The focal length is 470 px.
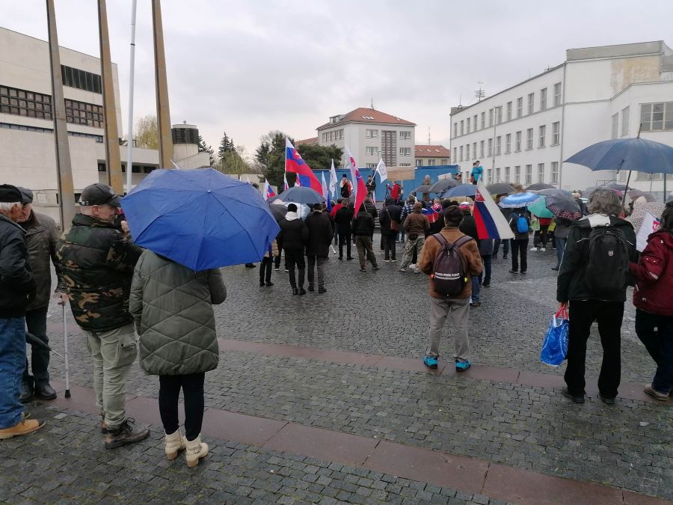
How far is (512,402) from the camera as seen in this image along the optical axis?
4387mm

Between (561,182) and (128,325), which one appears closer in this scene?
(128,325)

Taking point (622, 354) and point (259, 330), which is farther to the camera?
point (259, 330)

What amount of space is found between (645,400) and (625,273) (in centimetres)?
126

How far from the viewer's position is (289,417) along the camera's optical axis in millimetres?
4211

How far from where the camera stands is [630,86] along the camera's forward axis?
32.2 m

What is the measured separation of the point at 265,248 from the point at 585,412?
10.7ft

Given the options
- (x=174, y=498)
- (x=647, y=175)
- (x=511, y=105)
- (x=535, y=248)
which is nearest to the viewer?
(x=174, y=498)

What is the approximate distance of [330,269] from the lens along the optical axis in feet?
40.9

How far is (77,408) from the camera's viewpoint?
4.46 meters

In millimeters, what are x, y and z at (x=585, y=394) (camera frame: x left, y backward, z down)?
(-2370, -4438, 1354)

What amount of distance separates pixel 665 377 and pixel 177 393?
4292mm

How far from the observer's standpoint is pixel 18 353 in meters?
3.96

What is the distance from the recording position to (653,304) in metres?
4.19

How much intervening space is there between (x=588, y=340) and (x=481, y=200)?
2.61 m

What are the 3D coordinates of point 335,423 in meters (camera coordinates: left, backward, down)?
(0.01, -4.08, 1.49)

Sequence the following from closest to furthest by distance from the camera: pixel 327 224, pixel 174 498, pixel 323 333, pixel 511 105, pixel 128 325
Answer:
pixel 174 498
pixel 128 325
pixel 323 333
pixel 327 224
pixel 511 105

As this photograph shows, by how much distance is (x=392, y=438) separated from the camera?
381 cm

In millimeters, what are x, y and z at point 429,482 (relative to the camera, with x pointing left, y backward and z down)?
(-645, -3225, 1590)

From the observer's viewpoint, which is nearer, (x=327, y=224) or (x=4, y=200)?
(x=4, y=200)

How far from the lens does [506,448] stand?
3.62 m

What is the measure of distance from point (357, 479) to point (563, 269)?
263 centimetres

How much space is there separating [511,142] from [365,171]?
28.7 m
